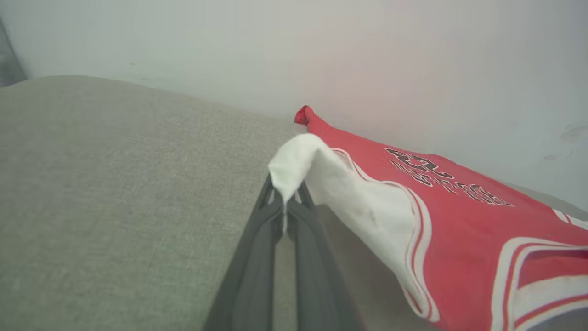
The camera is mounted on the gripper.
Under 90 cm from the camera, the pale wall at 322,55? yes
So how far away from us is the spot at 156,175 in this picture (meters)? 0.195 m
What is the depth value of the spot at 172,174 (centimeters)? 20.0 cm
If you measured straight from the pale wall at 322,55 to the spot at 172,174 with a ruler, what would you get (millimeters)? 379 mm
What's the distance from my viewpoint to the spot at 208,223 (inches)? 6.8 in
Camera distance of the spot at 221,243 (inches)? 6.4 in
